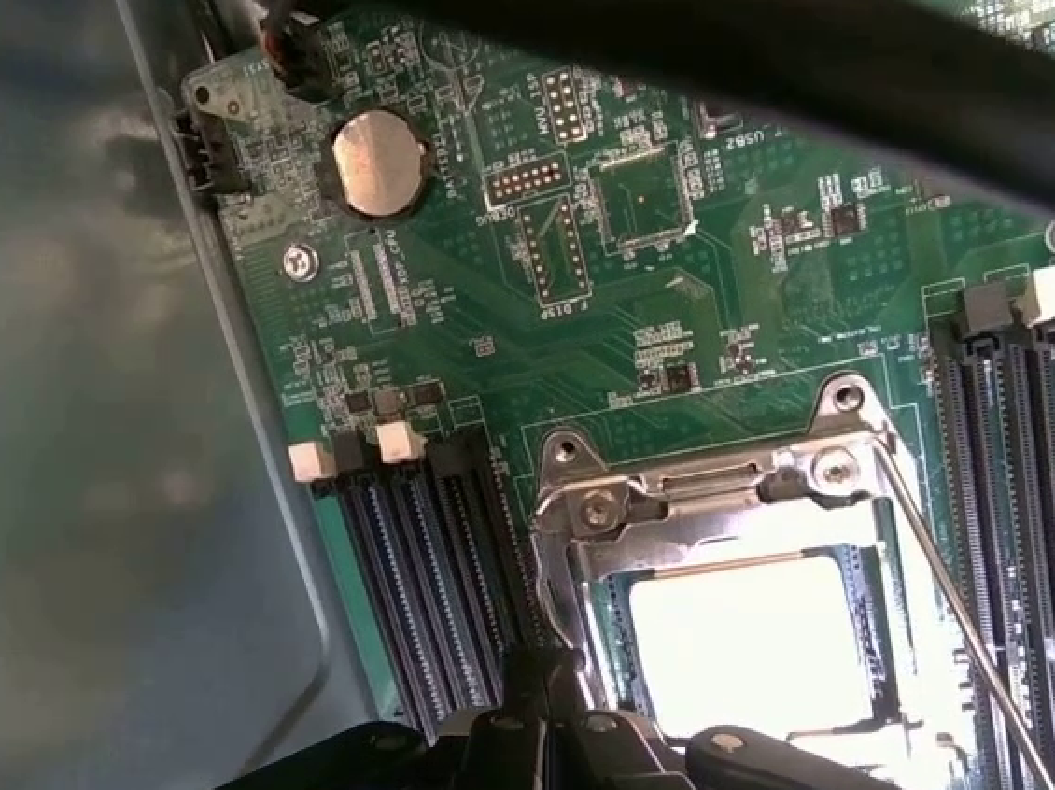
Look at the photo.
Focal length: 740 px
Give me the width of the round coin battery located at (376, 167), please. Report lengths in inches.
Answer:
0.7 in.
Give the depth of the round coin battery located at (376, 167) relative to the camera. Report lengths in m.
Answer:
0.146 m.
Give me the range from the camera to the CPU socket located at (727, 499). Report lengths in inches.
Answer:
5.7 in.
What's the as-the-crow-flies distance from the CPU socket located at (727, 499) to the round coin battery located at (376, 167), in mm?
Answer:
96 mm.
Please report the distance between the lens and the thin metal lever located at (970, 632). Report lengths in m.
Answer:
0.144 m.
